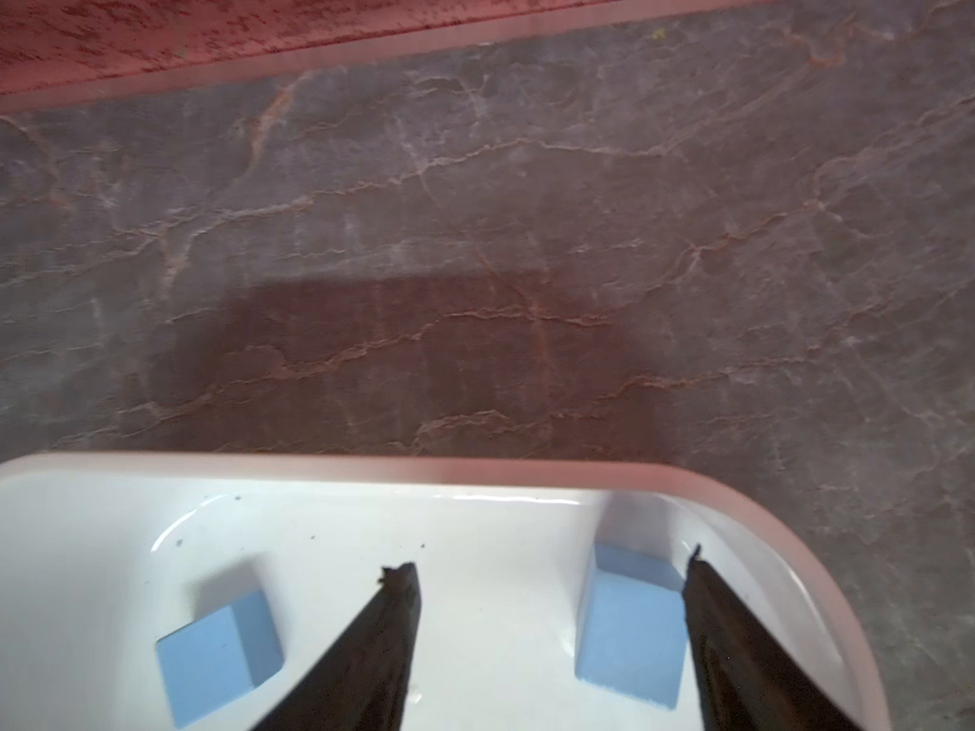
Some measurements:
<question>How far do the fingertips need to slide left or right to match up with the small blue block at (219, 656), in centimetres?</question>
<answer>left by 11.3 centimetres</answer>
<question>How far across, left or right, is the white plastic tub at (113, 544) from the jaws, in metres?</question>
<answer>left by 0.153 metres</answer>
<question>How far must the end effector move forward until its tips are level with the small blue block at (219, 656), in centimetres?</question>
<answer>approx. 2.0 centimetres</answer>
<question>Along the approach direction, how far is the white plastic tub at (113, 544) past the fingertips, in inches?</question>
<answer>approx. 1.5 inches</answer>
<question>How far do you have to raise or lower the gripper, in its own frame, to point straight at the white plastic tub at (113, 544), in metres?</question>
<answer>down by 0.031 metres</answer>
